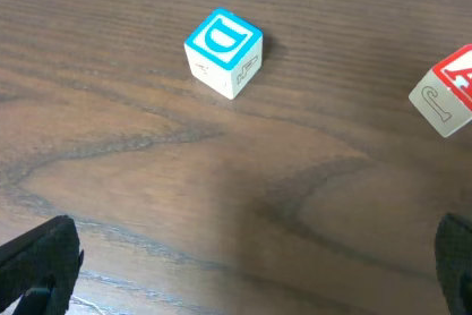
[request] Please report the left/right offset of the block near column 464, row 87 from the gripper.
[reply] Right 3.9 inches.
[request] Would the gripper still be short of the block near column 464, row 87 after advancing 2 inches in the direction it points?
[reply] Yes.
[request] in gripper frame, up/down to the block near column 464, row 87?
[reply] Up 0.4 inches.
